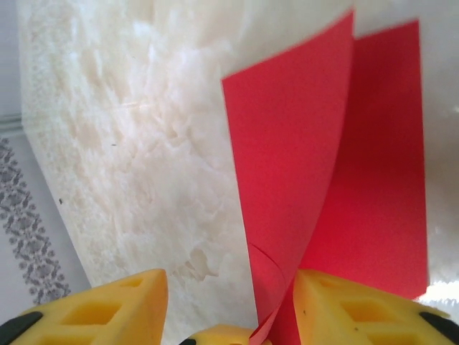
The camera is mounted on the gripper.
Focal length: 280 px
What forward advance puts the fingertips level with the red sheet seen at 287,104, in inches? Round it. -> Approximately 2 inches
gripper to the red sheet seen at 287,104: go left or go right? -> Right
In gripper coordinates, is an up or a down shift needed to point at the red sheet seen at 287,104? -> Up
